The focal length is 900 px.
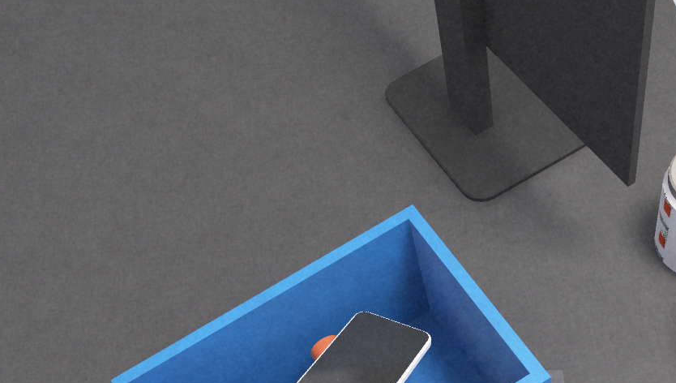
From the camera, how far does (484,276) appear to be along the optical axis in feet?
3.077

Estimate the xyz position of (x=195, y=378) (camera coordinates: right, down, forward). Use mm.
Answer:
(-126, 166, 794)

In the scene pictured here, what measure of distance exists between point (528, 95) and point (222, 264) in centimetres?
40.8

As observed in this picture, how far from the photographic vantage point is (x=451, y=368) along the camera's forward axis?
0.879 m

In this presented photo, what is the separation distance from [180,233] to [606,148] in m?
0.500

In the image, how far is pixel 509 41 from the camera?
34.82 inches

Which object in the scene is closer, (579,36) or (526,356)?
(526,356)

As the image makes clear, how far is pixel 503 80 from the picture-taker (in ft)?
3.541

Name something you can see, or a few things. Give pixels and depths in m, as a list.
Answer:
- monitor [555,62]: 0.813 m

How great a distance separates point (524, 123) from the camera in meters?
1.034

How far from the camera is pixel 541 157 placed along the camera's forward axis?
1002mm

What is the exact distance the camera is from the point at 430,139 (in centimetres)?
104.8

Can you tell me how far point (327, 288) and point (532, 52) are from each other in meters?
0.295

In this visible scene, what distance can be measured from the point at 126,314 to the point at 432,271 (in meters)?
0.376

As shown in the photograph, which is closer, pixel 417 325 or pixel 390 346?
pixel 390 346

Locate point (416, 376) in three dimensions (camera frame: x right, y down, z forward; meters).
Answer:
(0.077, 0.182, 0.882)

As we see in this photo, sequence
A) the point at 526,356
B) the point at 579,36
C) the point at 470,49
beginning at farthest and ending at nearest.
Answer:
the point at 470,49, the point at 579,36, the point at 526,356

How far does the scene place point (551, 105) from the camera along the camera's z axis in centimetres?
87.0
